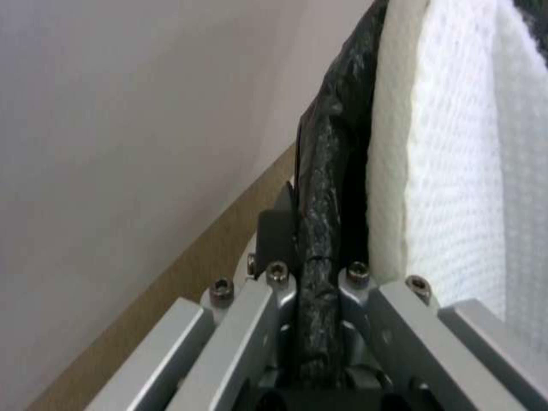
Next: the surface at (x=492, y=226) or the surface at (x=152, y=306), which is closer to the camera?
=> The surface at (x=492, y=226).
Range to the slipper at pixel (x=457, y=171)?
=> 0.142 m.
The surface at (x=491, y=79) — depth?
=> 0.145 m.
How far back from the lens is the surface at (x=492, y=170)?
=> 0.158 m.
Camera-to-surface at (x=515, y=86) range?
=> 0.142 m.
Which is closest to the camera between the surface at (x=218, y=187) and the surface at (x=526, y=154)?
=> The surface at (x=526, y=154).
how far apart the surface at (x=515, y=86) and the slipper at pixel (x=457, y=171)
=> 0.044 m.
